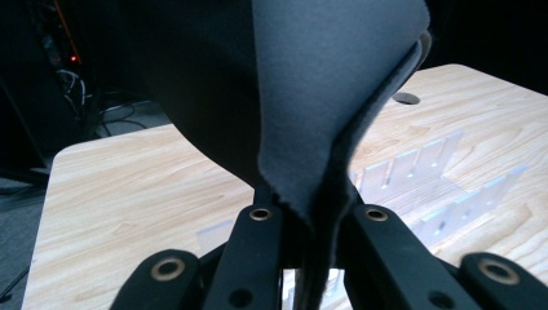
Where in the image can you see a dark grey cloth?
(323, 84)

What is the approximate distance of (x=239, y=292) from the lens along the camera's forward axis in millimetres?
50
